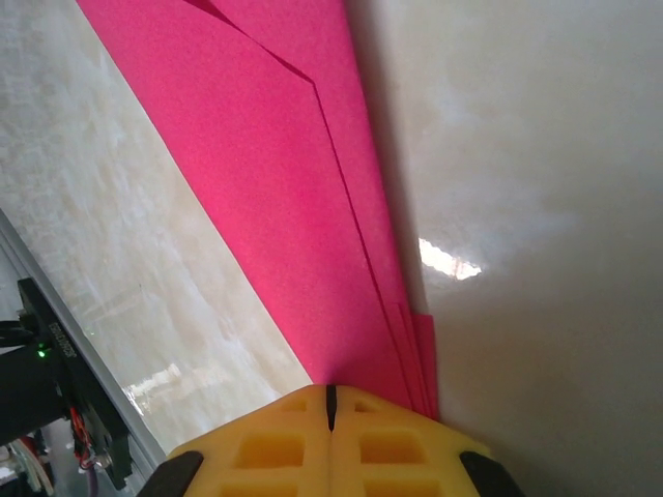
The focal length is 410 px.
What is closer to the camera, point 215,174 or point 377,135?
point 377,135

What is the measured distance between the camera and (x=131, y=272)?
171mm

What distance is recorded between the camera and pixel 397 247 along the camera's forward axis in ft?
0.236

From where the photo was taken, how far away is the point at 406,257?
0.071 meters

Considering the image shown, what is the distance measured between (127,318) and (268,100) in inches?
6.08

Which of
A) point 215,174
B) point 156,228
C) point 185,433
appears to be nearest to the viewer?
point 215,174

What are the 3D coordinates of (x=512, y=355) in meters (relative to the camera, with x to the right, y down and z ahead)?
(0.028, 0.016, 0.062)

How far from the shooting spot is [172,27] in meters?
0.090

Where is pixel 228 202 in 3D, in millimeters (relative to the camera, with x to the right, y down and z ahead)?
(-25, -12, 99)

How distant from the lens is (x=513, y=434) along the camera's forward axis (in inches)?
2.59

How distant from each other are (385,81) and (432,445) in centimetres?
5.9

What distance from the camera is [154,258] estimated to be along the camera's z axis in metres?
0.150

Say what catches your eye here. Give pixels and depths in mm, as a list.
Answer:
- folded paper [280,186]: 84 mm

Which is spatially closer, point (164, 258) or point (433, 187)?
point (433, 187)

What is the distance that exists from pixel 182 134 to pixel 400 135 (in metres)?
0.062

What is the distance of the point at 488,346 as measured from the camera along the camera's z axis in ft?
0.213

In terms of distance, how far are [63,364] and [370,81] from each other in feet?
1.061

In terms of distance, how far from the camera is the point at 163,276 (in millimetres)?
149
